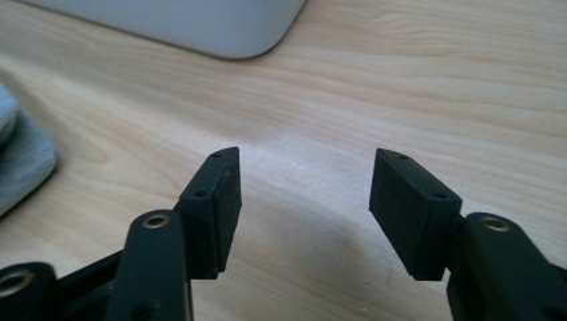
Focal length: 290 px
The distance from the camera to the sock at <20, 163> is 133 mm.
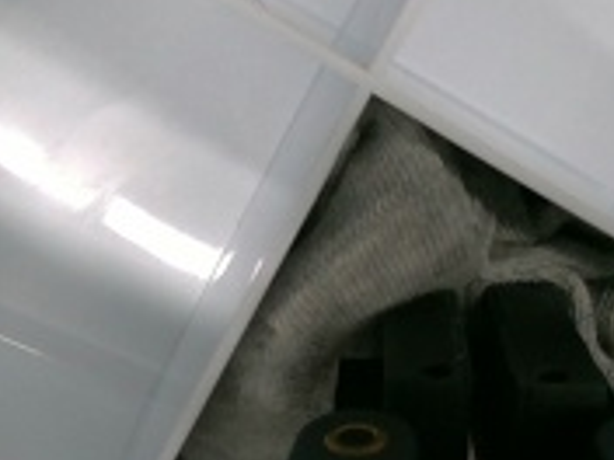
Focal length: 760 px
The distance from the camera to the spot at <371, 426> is 68 mm.
